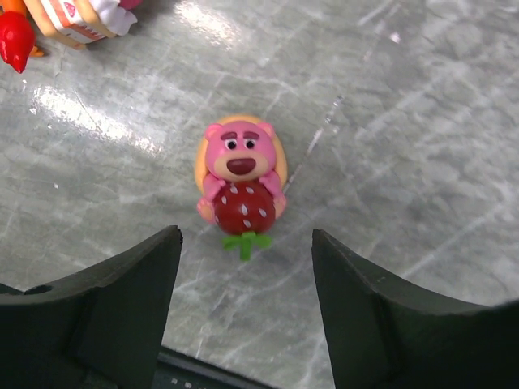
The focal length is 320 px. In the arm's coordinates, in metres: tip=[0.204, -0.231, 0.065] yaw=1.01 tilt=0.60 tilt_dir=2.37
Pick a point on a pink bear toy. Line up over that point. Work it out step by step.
Pink bear toy: at (242, 153)
Spot straight below the gripper: (245, 232)
Offset right in the image ≈ 0.001 m
Offset up in the image ≈ 0.035 m
Image right, in the arm's axes = (cos(yaw), sin(yaw)) = (cos(1.01), sin(1.01)) = (0.532, 0.847)
Image up, in the arm's axes = (-sin(yaw), cos(yaw)) = (-0.847, 0.532)
Move = offset right × image right + offset up × image up = 0.001 × (0.532, 0.847) + 0.035 × (-0.847, 0.532) = (-0.029, 0.019) m
Goal = tip + move = (0.204, -0.231) + (-0.029, 0.019) = (0.175, -0.212) m
Length of the move = √((-0.029)² + 0.019²) = 0.035 m
Lined up before moving (within 0.02 m)? 0.035 ≥ 0.02, so no
